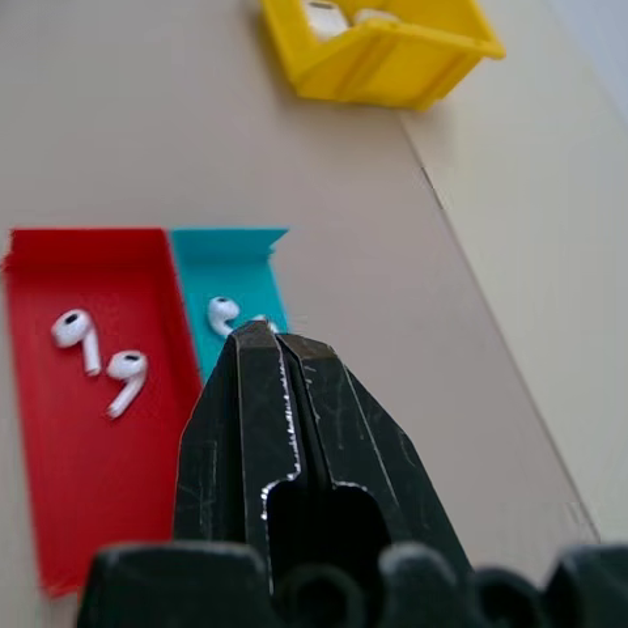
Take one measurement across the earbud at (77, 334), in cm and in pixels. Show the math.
Real size ~ 2.5 cm
Edges: (59, 317), (99, 355)
Apparent size = sqrt((99 - 59)**2 + (355 - 317)**2) = 55 px
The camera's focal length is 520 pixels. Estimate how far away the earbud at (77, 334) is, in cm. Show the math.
Depth = focal length * real size / apparent size = 520 * 2.5 / 55 = 23.6 cm
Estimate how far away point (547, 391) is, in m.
0.372
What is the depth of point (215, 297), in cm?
28.8
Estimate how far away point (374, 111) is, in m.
0.439
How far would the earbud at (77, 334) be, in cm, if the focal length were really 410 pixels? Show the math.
Depth = focal length * real size / apparent size = 410 * 2.5 / 55 = 18.6 cm
